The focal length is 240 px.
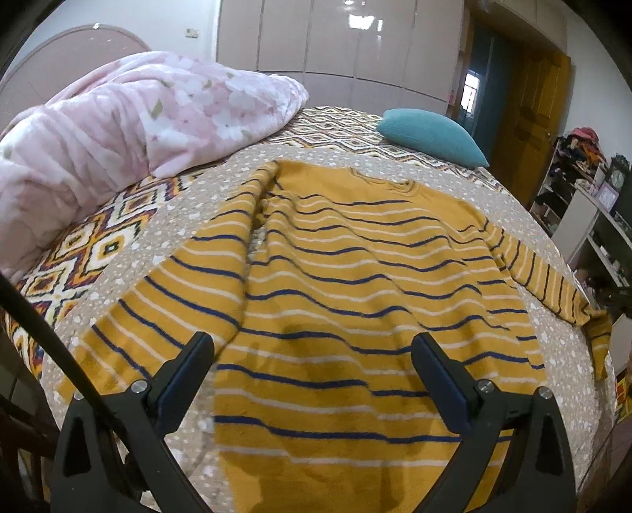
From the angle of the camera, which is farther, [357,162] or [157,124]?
[357,162]

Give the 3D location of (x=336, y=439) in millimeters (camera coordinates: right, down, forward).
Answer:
(16, 119, 132)

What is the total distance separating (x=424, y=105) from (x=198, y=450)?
2.37m

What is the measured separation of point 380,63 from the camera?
1.42 metres

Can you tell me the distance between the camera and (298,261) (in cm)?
25.7

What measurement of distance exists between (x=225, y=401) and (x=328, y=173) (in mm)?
395

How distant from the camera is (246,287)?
22.8 cm

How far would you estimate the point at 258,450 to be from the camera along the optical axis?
0.383 ft

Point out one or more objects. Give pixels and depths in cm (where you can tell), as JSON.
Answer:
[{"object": "crumpled pink floral blanket", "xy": [118, 130]}, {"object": "teal cushion", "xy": [430, 136], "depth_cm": 66.0}]

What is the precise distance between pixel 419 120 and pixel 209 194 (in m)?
0.73

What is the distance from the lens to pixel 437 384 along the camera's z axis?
0.08 m

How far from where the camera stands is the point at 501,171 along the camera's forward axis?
2208 mm

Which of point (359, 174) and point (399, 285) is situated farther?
point (359, 174)

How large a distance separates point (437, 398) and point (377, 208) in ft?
1.02

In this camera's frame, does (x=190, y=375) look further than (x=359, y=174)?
No

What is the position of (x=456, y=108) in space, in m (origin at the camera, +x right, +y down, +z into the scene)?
(1.515, -1.639, 1.828)

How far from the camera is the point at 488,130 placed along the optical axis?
88.87 inches

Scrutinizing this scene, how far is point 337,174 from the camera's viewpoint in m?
0.43
